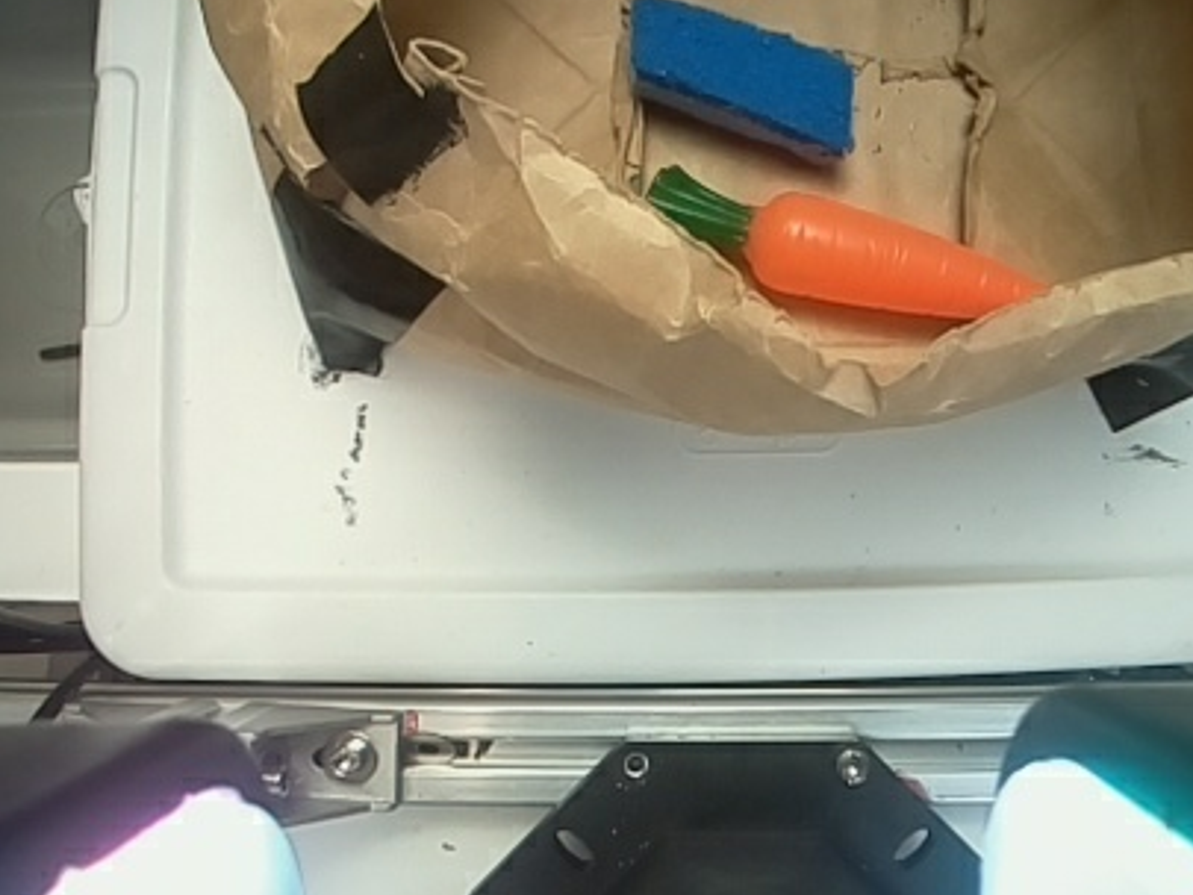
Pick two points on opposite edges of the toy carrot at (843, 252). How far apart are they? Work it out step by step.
Real size ≈ 2.8 cm
Opposite edges: (833, 305), (853, 206)
Apparent size = √((853 − 833)² + (305 − 206)²) = 101 px
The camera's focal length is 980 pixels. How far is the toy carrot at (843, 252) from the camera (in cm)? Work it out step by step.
Depth = focal length × real size ÷ apparent size = 980 × 2.8 ÷ 101 = 27.2 cm
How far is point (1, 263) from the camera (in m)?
0.369
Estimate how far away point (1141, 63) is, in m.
0.286
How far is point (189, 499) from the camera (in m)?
0.289
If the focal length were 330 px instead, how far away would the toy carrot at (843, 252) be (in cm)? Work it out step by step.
Depth = focal length × real size ÷ apparent size = 330 × 2.8 ÷ 101 = 9.1 cm
